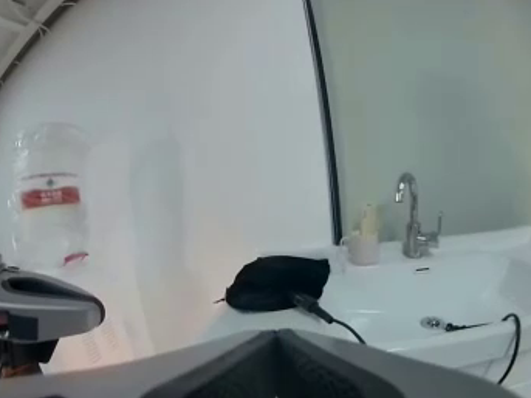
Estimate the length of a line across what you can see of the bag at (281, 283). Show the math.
Actual size: about 20.3 cm
Edges: (234, 283), (325, 283)
Size in pixels = 325 - 234 = 91 px
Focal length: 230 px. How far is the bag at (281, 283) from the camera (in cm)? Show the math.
Depth = focal length * actual size / size in pixels = 230 * 20.3 / 91 = 51.3 cm
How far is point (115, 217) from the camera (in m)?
1.003
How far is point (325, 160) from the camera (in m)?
0.749
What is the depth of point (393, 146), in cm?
80.0
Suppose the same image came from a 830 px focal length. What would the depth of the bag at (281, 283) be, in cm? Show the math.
Depth = focal length * actual size / size in pixels = 830 * 20.3 / 91 = 185.2 cm
